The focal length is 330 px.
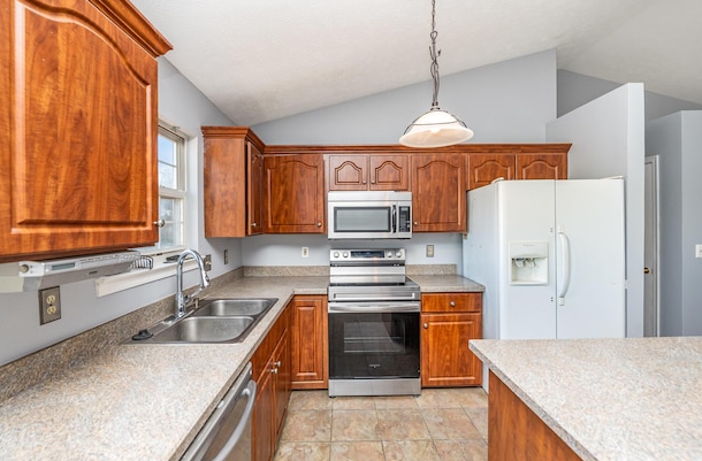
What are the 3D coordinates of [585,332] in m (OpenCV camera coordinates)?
(1.66, 0.73, 2.36)

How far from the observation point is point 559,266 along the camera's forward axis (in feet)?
7.64

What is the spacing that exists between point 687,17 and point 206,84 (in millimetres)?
3876

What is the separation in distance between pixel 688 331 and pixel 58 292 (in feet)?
14.9

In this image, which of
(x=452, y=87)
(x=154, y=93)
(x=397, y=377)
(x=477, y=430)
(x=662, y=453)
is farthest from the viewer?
(x=452, y=87)

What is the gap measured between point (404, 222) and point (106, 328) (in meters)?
2.07

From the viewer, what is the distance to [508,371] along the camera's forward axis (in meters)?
1.08

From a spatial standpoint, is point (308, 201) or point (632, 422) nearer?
point (632, 422)

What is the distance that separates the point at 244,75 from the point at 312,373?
86.6 inches

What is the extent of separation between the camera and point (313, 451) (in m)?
1.94

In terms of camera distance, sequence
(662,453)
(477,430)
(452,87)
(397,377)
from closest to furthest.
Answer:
1. (662,453)
2. (477,430)
3. (397,377)
4. (452,87)

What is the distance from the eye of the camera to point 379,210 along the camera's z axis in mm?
2720

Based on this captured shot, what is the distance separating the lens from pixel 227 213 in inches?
89.7

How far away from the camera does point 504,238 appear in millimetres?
2322

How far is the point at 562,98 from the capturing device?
3779mm

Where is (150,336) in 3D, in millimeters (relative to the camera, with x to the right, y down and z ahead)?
(-912, 481, 1477)

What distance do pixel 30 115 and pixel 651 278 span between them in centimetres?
451

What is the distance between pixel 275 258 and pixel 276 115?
4.38 ft

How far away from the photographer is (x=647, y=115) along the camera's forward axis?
376 centimetres

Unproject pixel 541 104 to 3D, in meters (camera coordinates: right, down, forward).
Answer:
(1.90, -1.26, 3.30)

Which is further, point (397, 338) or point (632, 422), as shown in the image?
point (397, 338)

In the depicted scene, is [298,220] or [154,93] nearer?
[154,93]

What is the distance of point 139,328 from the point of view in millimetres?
1567
